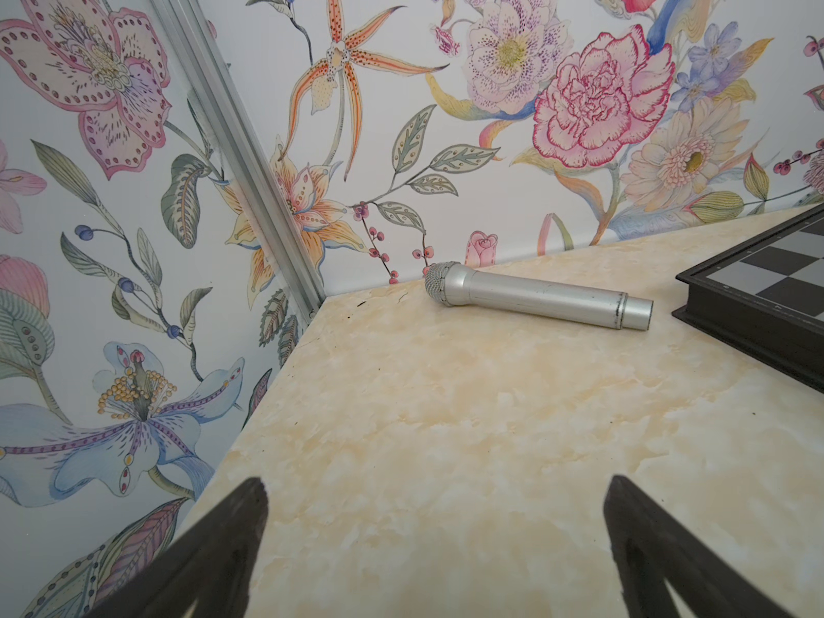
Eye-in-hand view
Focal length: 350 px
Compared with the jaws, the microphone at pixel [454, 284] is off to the right.
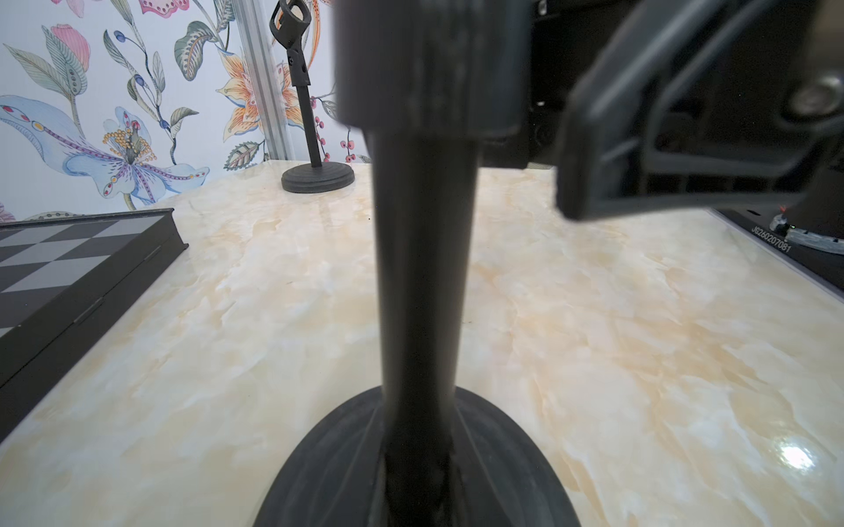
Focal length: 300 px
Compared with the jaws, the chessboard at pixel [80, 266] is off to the left.
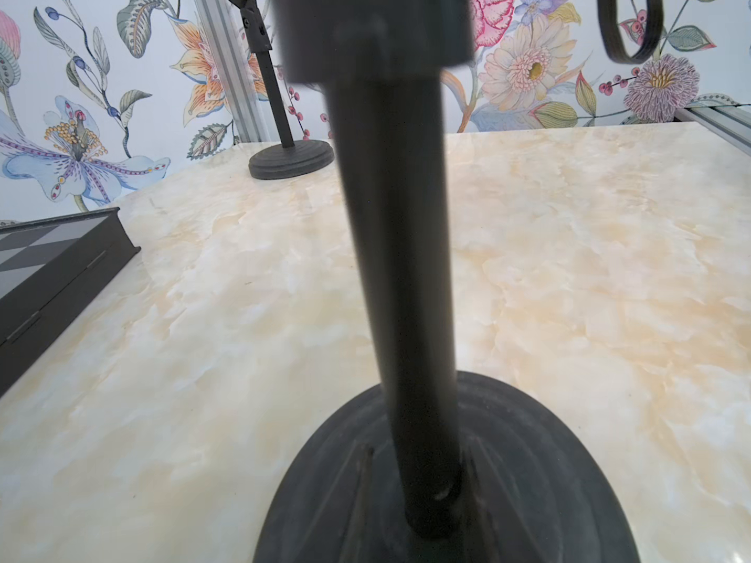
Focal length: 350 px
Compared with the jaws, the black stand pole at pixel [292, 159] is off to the left.
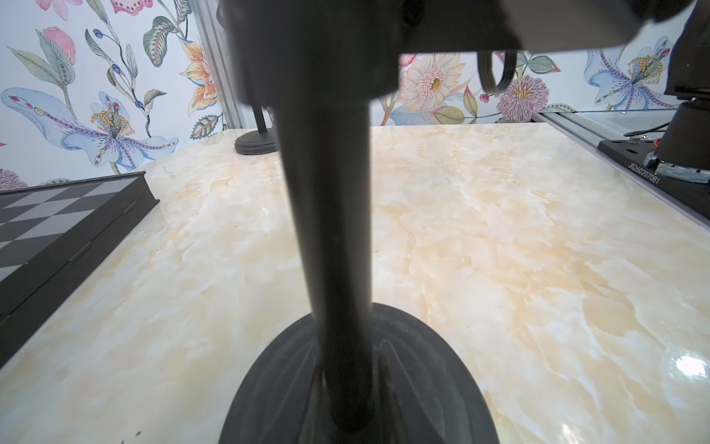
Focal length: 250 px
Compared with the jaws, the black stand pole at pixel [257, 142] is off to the left.
